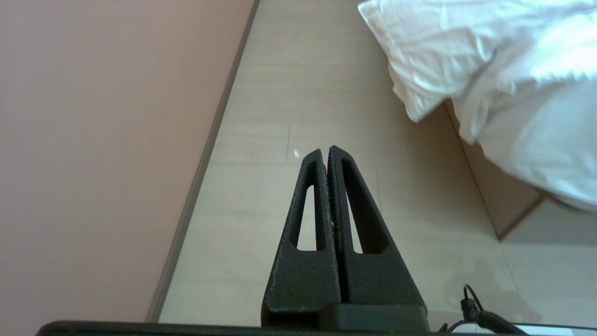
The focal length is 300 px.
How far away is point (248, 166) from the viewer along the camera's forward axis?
1.01 meters

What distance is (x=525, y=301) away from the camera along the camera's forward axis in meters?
0.72

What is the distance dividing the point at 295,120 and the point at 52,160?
80.7 cm

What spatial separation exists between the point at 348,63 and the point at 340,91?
20.4 centimetres

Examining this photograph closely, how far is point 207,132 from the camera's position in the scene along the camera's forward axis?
102.3 centimetres

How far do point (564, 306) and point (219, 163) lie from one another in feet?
3.29

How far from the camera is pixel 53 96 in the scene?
43.1cm

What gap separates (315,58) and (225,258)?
1.00m

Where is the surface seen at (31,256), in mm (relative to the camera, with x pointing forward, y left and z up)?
(402, 356, -112)

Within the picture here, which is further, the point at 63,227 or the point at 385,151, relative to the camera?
the point at 385,151

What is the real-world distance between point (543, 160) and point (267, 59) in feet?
3.85

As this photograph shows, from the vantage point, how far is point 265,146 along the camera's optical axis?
105.9 cm

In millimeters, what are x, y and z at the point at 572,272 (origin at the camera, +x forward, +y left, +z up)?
(765, -694, -252)

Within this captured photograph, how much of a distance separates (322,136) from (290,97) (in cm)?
25.1

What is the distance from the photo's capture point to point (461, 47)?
51.6 centimetres

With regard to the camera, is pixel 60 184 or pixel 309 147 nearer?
pixel 60 184

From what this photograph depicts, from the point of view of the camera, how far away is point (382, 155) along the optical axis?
1.03 meters

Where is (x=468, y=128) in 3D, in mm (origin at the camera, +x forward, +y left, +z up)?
(598, -336, 88)

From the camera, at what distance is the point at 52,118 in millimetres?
428

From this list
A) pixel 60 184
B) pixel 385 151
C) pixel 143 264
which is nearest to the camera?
pixel 60 184

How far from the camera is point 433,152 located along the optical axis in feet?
3.37

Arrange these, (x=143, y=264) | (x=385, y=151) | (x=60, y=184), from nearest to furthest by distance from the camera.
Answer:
(x=60, y=184)
(x=143, y=264)
(x=385, y=151)

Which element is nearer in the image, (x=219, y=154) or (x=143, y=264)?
(x=143, y=264)
